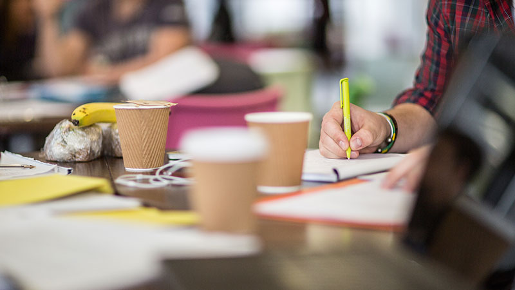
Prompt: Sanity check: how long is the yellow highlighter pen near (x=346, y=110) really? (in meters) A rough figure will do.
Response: approximately 0.13 m

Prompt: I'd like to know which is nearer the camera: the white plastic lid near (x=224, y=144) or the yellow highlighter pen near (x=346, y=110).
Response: the white plastic lid

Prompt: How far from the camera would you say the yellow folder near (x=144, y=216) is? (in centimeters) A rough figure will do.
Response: approximately 93 cm

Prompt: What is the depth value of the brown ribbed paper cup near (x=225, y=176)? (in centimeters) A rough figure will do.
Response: approximately 83 cm

